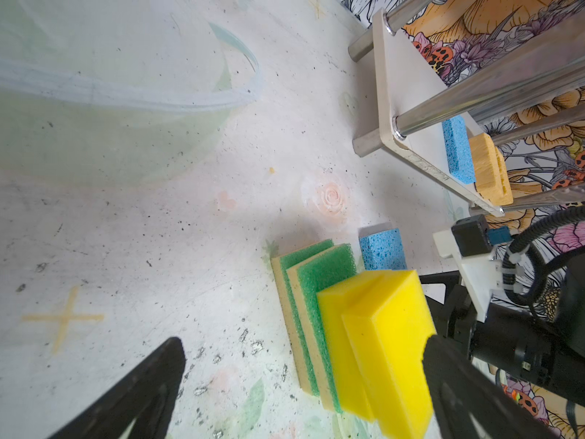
lateral correction for the smooth bright yellow block near x=388, y=323 = Right
the blue sponge near x=381, y=246 horizontal offset from tool tip = Right: 10.2 centimetres
gripper approach offset of the blue sponge near x=381, y=246 = 20.7 centimetres
fingertip plane to the smooth bright yellow block near x=388, y=323 = 5.1 centimetres
